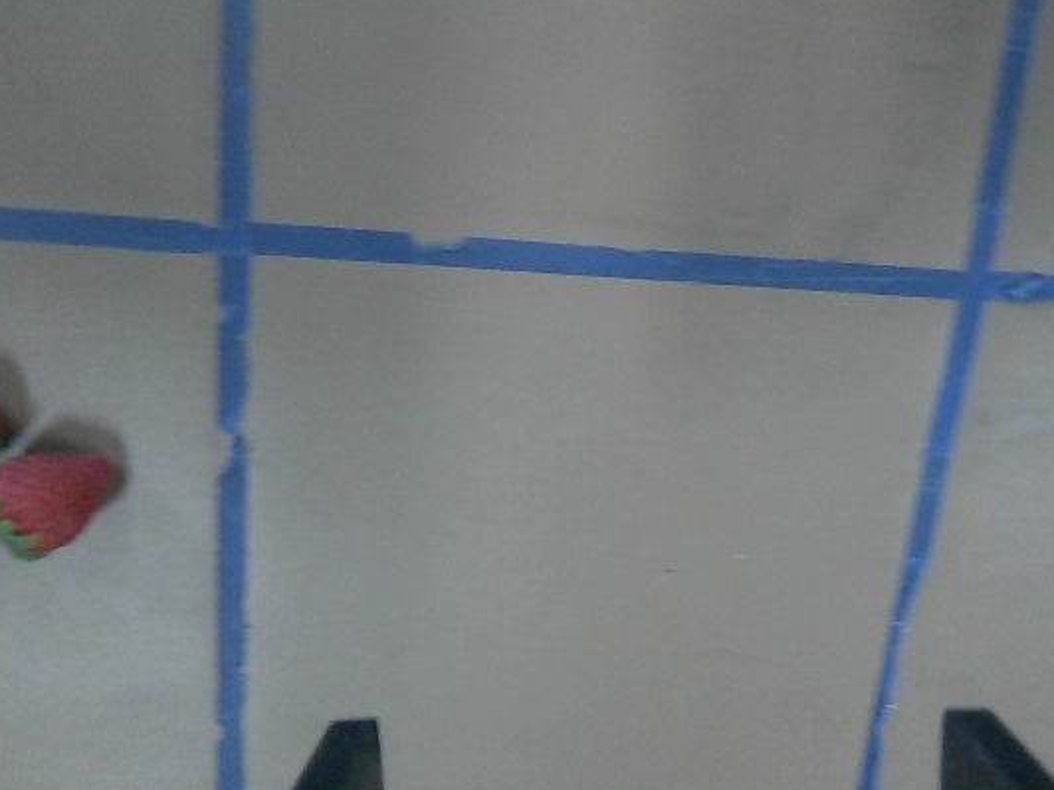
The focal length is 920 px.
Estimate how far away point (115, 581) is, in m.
0.31
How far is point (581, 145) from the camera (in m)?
0.29
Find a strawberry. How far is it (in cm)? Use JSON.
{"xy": [38, 499], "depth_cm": 27.2}
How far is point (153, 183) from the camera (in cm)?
27.8
